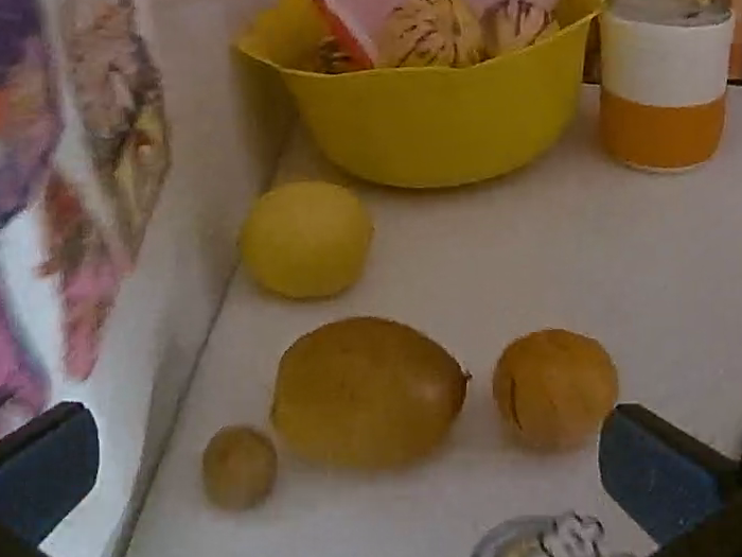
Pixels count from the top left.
If the yellow lemon and the round brown fruit at column 554, row 389 swapped places, would the yellow lemon end up farther left in the picture? Answer in JSON.
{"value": "no"}
From the camera's view, which of left or right makes the statement 'the orange-and-white jar lies to the ___ of the yellow lemon' true? Answer in JSON.
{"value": "right"}
If the image is read out row by row starting from the top, is the yellow lemon reached after the round brown fruit at column 554, row 389? Answer in JSON.
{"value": "no"}
